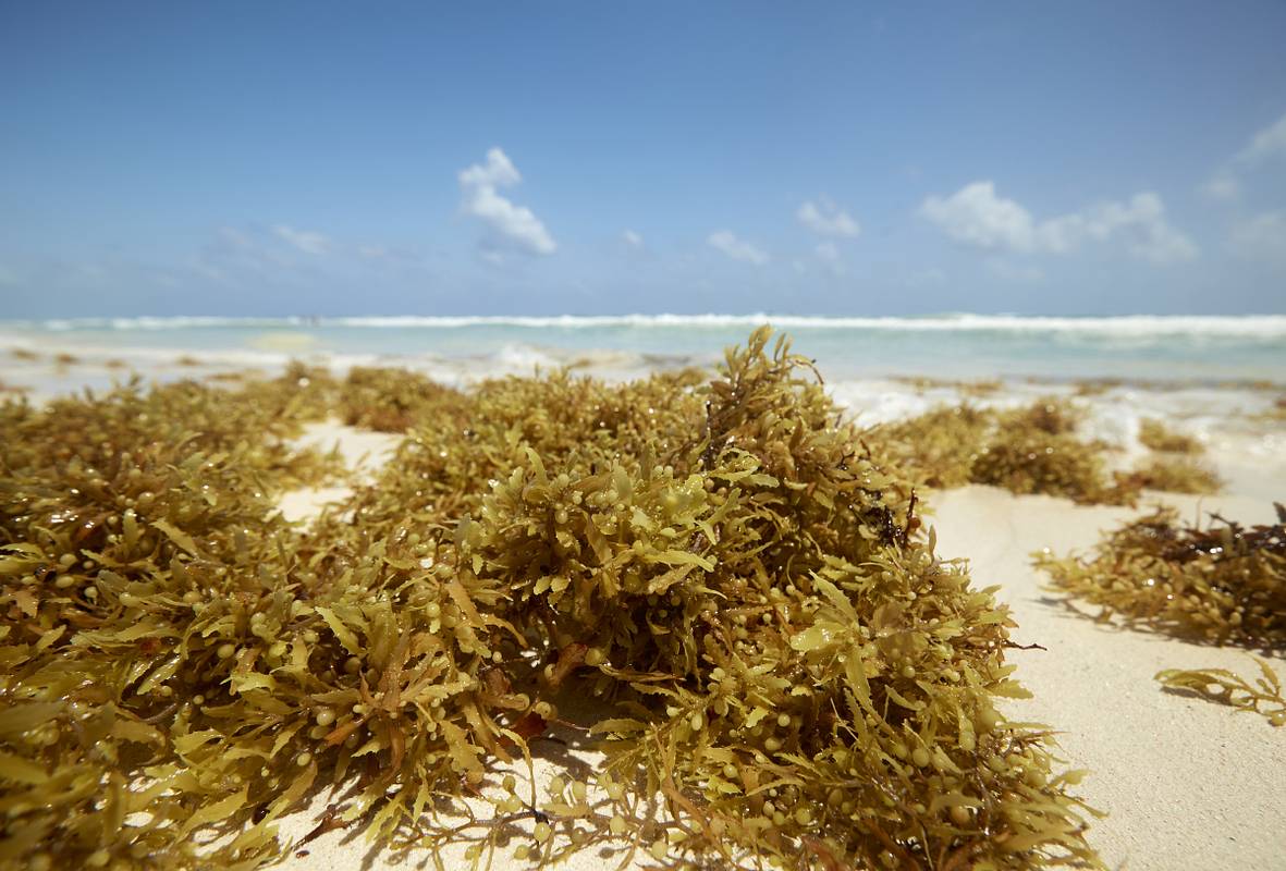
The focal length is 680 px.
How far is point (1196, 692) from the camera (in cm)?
51.9
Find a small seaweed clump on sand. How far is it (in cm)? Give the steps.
Position in the image: (1002, 451)
Opposite edges: (864, 436), (1136, 481)
Span in the image = √((1136 − 864)² + (481 − 436)²) = 276 px
True span ≈ 39.0 cm
Depth = focal length × true span ÷ span in the image = 680 × 39.0 ÷ 276 = 96.1 cm
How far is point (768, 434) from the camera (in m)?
0.52
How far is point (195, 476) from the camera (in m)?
0.54
